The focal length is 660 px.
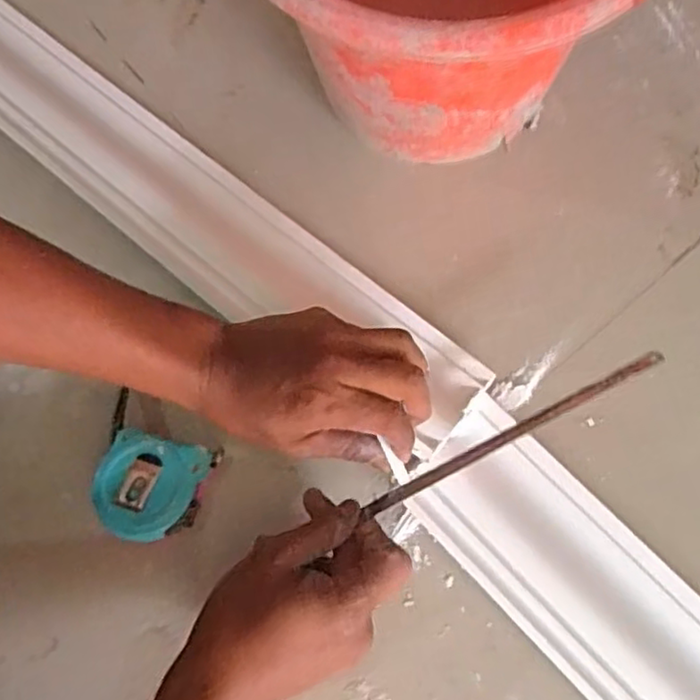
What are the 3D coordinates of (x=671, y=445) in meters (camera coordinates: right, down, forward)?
(0.223, 0.066, 0.449)

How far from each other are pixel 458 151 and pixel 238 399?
260mm

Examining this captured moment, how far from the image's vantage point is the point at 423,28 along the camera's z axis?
1.070 feet

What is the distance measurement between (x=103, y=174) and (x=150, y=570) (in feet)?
0.940

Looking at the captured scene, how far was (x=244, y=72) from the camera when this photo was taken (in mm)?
570

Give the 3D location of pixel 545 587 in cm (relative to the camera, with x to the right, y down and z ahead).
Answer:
(11.9, 14.4, 40.5)

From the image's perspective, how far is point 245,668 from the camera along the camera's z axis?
0.352 meters

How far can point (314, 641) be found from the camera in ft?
1.166

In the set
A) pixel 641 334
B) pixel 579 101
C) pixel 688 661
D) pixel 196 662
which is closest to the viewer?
pixel 196 662

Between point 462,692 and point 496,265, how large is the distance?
0.934ft

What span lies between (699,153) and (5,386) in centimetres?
56.9

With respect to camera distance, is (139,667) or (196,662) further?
(139,667)

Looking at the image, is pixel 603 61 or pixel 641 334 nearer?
pixel 641 334

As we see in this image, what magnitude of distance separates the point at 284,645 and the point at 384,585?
59mm

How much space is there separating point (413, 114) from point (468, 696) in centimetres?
37.3

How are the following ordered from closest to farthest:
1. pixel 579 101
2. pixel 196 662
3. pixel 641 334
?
pixel 196 662 → pixel 641 334 → pixel 579 101

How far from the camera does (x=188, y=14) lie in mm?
588

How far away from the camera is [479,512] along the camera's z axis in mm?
415

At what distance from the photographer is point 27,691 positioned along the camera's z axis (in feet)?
1.401

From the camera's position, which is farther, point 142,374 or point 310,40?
point 310,40

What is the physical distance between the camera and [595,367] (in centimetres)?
46.2

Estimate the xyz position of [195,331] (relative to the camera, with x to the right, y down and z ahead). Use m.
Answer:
(-0.090, -0.011, 0.395)

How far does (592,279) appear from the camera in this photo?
486 millimetres
